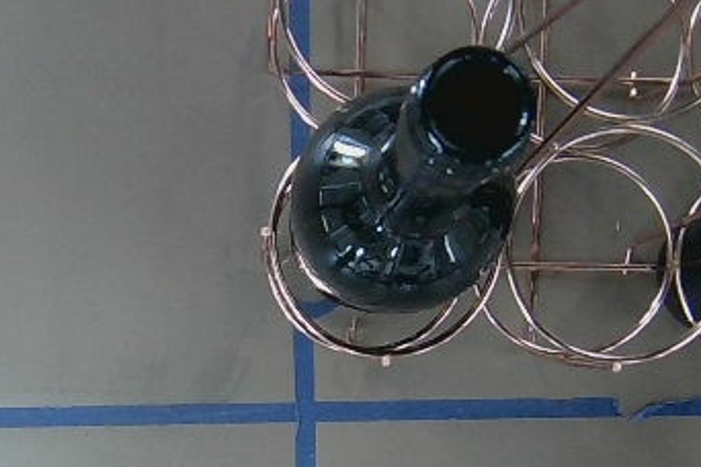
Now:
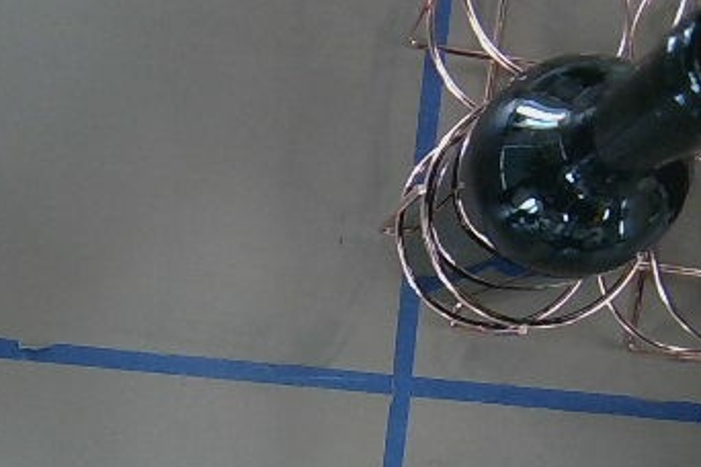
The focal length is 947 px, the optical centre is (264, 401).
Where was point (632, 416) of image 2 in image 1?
[541, 418]
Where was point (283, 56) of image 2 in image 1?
[148, 95]
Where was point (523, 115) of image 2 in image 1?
[339, 153]
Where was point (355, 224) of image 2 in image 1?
[240, 256]
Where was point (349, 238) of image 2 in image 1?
[235, 271]
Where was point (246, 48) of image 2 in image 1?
[110, 91]
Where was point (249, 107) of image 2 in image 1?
[119, 151]
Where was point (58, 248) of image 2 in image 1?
out of view
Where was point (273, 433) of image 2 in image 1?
out of view
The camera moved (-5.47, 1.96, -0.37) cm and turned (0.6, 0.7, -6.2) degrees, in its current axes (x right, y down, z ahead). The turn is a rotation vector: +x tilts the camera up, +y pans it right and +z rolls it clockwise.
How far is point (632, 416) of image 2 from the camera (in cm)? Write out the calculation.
In image 1: (541, 418)
Lens distortion: small
Corrected for the turn = (541, 418) rotated by (-0.6, -0.7, 6.2) degrees = (525, 457)
Parallax in x = 525 - 632 = -107 px
Pixels from centre = 525 - 264 = 261 px
Depth = (focal length × move right - pixels from centre × move ahead) / parallax = (947 × (-5.47) - 261 × (-0.37)) / (-107) = (-5180.09 - (-96.57)) / (-107) = -5083.52 / (-107) = 47.5 cm
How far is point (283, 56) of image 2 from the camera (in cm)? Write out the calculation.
In image 1: (148, 95)
Lens distortion: small
Corrected for the turn = (148, 95) rotated by (-0.6, -0.7, 6.2) degrees = (170, 94)
Parallax in x = 170 - 283 = -113 px
Pixels from centre = 170 - 264 = -94 px
Depth = (focal length × move right - pixels from centre × move ahead) / parallax = (947 × (-5.47) - (-94) × (-0.37)) / (-113) = (-5180.09 - 34.78) / (-113) = -5214.87 / (-113) = 46.1 cm
